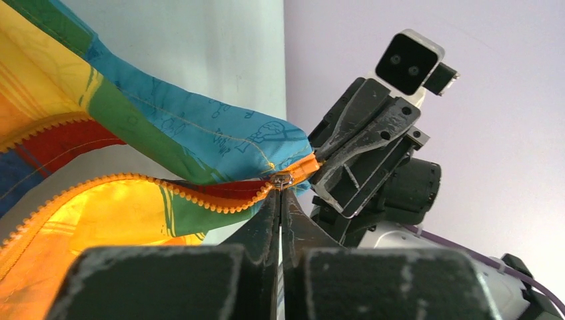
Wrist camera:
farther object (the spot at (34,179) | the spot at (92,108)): the spot at (34,179)
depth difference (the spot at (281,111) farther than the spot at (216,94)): 26.0 cm
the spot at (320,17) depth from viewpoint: 65.4 cm
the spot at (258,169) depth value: 13.3 cm
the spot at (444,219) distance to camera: 65.2 cm
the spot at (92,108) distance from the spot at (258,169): 7.0 cm
